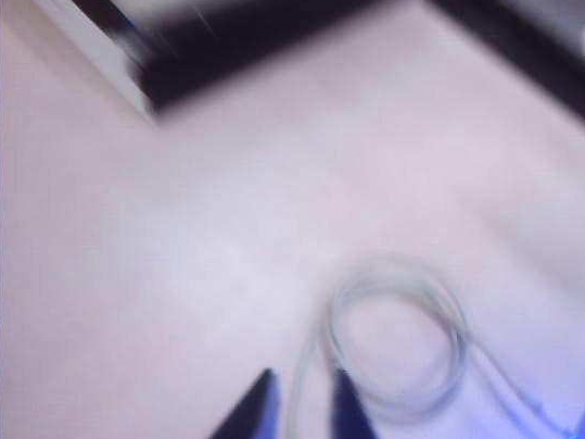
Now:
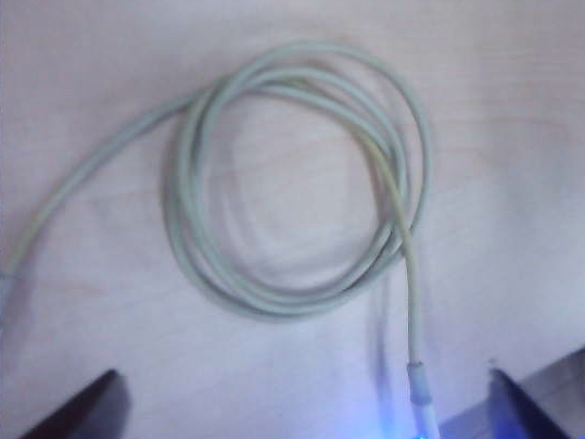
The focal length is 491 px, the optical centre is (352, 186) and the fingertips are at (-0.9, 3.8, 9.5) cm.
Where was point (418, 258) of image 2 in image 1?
[481, 336]
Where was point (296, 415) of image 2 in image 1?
out of view
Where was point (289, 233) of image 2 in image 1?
[403, 366]
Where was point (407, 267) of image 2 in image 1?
[478, 346]
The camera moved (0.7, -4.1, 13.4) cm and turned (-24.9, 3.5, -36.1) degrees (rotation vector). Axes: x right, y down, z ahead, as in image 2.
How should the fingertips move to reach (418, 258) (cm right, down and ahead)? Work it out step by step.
Match in image 1: (481, 336)
Lens distortion: small
With the camera's turn undone = (481, 336) rotated by (24.9, -3.5, 36.1) degrees = (402, 166)
Parallax in y = 166 − 258 = -92 px
Pixels from centre = 166 − 186 = -20 px
Depth = (focal length × move down − pixels from centre × move ahead) ÷ parallax = (491 × (-4.1) − (-20) × 13.4) ÷ (-92) = (-2013.1 − (-268)) ÷ (-92) = -1745.1 ÷ (-92) = 19.0 cm
Right of the camera = (x − centre x) × depth ÷ focal length = (418 − 352) × 19.0 ÷ 491 = 2.6 cm
Down from the camera = (y − centre y) × depth ÷ focal length = (258 − 186) × 19.0 ÷ 491 = 2.8 cm
From the fingertips = (right, down, depth) − fingertips = (2.6, 2.8, 19.0) − (-0.9, 3.8, 9.5) = (3.5, -1.0, 9.5) cm
If I closed now, would that point be between the fingertips? no
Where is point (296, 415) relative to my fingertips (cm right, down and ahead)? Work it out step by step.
Match in image 1: out of view, so can't triangulate
Depth ≈ 17.5 cm
Right of the camera = (x − centre x) × depth ÷ focal length = (296 − 352) × 17.5 ÷ 491 = -2.0 cm
Down from the camera = (y − centre y) × depth ÷ focal length = (415 − 186) × 17.5 ÷ 491 = 8.2 cm
From the fingertips = (right, down, depth) − fingertips = (-2.0, 8.2, 17.5) − (-0.9, 3.8, 9.5) = (-1.1, 4.4, 8.0) cm
If I closed now, would that point be between the fingertips? no
